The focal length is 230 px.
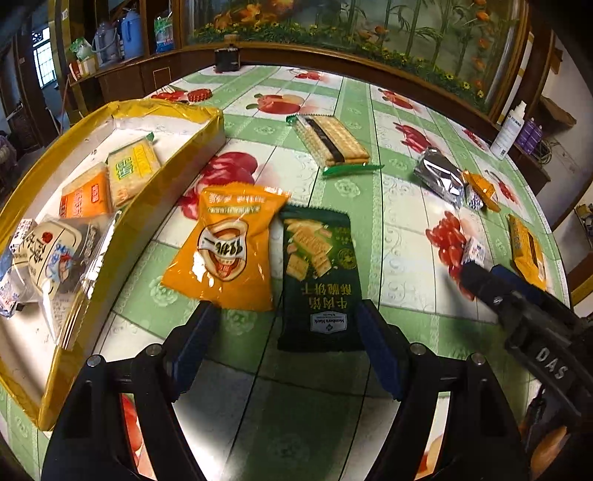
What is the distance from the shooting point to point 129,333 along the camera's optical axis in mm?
106

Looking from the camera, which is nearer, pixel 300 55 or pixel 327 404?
pixel 327 404

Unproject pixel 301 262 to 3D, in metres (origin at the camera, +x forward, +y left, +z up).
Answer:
(0.132, -0.009, -0.012)

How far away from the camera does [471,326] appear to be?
12.2cm

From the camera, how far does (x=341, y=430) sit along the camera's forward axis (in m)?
0.088

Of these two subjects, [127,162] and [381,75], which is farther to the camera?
[381,75]

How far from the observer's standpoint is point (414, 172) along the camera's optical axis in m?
0.193

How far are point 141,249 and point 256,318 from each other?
89mm

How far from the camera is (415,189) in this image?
0.199 metres

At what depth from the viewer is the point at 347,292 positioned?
126mm

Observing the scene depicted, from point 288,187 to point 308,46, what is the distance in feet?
3.614

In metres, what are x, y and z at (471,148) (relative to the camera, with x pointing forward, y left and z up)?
(0.311, -0.370, 0.188)

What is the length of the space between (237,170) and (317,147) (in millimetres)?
76

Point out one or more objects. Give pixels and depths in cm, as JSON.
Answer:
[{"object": "dark green biscuit packet", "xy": [318, 278], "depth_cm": 12.8}, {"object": "orange snack bag", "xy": [227, 248], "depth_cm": 12.9}, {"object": "shallow yellow-rimmed cardboard tray", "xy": [122, 236], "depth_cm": 10.8}]

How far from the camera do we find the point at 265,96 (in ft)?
0.970

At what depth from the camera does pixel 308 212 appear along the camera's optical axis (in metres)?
0.155

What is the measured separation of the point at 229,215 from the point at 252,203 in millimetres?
16

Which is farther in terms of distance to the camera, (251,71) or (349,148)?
(251,71)
